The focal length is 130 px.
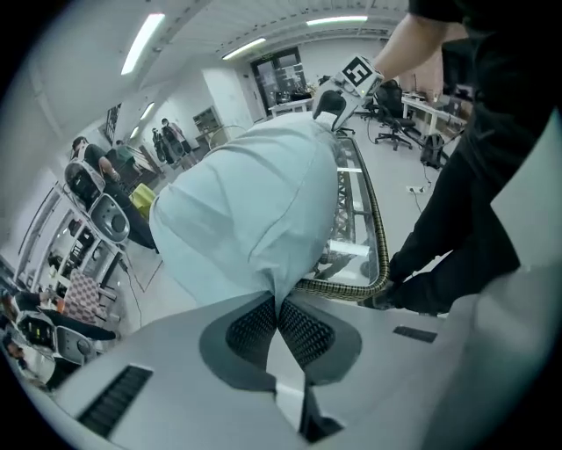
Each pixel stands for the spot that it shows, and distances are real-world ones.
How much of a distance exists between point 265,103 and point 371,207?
6563mm

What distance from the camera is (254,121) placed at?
4.150m

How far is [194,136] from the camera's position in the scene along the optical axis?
3472mm

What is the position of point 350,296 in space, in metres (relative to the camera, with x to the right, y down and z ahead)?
(0.105, 0.103, 0.162)

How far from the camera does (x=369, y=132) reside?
2.113 m

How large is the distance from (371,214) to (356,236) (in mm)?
66

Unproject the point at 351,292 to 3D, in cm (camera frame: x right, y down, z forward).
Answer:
(10.3, 9.4, 16.0)

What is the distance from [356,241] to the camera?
0.718 ft

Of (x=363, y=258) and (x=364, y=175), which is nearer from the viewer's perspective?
(x=363, y=258)

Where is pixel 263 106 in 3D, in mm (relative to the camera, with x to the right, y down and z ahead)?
(-580, -4975, 4457)

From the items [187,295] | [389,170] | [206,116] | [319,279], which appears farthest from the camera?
[206,116]

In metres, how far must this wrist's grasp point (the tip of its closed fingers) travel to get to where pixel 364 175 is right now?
0.374

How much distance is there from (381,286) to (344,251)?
8.0 centimetres

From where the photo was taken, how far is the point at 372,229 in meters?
0.217

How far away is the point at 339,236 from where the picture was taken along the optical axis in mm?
230

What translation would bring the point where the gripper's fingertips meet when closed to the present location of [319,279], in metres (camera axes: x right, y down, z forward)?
(0.057, 0.031, 0.083)

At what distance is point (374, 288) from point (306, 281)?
10.0cm

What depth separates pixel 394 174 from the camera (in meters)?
1.261

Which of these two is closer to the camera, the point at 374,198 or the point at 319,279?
the point at 319,279

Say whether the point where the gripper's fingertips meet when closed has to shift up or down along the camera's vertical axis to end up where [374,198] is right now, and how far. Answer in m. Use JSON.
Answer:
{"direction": "up", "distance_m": 0.115}

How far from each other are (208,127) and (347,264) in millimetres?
4682

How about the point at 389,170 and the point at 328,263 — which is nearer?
the point at 328,263

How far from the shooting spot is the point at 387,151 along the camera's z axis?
157.9 cm

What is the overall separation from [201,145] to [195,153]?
14.48 inches

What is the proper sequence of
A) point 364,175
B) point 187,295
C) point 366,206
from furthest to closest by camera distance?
point 187,295, point 364,175, point 366,206

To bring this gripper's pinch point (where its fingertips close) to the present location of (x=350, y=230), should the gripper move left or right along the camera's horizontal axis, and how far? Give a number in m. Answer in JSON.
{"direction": "right", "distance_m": 0.131}

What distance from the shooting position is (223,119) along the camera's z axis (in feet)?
9.871
